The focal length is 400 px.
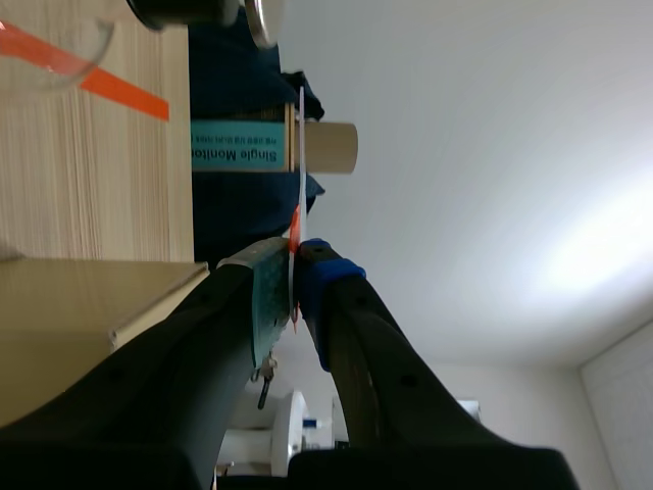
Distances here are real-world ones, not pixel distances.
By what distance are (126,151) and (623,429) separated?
257.1 centimetres

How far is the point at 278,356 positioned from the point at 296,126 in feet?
7.050

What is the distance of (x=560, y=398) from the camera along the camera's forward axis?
231.8 cm

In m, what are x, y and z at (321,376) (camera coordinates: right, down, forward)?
(-0.070, 0.842, 2.513)

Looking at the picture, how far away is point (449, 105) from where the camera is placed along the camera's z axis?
3.303 feet

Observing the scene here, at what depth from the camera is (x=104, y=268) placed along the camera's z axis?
20.9 centimetres

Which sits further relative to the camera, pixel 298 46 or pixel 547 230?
pixel 547 230

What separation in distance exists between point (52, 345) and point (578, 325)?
2222 mm

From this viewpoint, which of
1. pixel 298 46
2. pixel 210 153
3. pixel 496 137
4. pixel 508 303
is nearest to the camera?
pixel 210 153

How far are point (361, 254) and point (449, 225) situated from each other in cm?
36.5

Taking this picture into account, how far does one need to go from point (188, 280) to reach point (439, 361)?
2.448 metres

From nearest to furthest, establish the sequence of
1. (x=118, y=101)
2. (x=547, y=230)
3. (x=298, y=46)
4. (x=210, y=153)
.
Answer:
(x=118, y=101), (x=210, y=153), (x=298, y=46), (x=547, y=230)

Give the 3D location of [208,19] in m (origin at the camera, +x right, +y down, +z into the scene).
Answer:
(-0.036, -0.065, 0.115)

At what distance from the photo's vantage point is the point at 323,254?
0.115 meters

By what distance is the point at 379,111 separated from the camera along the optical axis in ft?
3.404

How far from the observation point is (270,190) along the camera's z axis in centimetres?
54.2

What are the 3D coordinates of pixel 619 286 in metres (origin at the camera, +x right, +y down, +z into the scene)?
(1.166, 0.178, 1.602)

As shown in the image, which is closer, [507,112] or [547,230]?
[507,112]

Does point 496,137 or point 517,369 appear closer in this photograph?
point 496,137

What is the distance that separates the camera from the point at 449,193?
1.256m

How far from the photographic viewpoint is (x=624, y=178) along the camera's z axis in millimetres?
1151

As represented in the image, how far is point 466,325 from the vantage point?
6.551ft

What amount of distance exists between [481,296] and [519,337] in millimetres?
515
